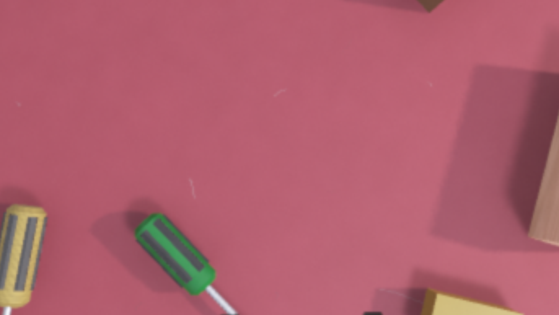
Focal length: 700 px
<question>Any idea how far the screwdriver @ <181, 260> is from point <341, 286>?
(A) 1.6 in
(B) 2.6 in
(C) 4.1 in</question>
<answer>(C)</answer>
<question>Camera-to-point <442, 85> range?
(A) 18.1 in
(B) 79.9 in
(C) 38.1 in
(D) 8.6 in</question>
<answer>(A)</answer>
<question>How far into the scene is the screwdriver @ <181, 260>, counting from the camera?
(A) 9.4 in
(B) 16.8 in</question>
<answer>(B)</answer>
<question>Quick one: depth of point <447, 212>?
(A) 18.0 in
(B) 12.2 in</question>
<answer>(A)</answer>
